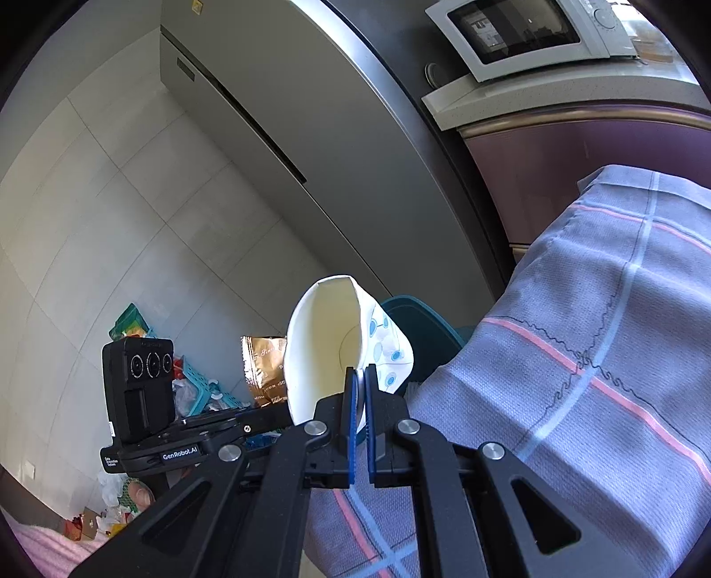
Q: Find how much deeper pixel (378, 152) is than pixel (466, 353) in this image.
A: Roughly 36.5 cm.
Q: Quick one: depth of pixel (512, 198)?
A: Roughly 50.2 cm.
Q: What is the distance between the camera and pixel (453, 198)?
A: Roughly 54.2 cm.
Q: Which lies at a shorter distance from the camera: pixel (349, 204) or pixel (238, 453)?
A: Pixel (238, 453).
